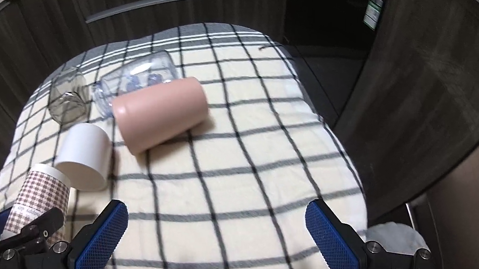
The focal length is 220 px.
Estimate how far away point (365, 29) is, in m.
0.384
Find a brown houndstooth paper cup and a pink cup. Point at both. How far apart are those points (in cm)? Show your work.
Brown houndstooth paper cup: at (45, 189), depth ≈ 15.0 cm
Pink cup: at (150, 115), depth ≈ 22.0 cm
Offset in the image plane ≈ 11.5 cm
Depth offset = 22.0 - 15.0 = 7.0 cm
Total distance = √(offset in the image plane² + depth offset²) = √(11.5² + 7.0²) = 13.5 cm
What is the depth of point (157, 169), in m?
0.245
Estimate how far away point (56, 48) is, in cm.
87.2
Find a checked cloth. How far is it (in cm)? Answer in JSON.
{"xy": [216, 264], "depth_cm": 18.0}
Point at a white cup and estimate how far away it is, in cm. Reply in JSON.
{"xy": [84, 156], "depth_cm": 19.3}
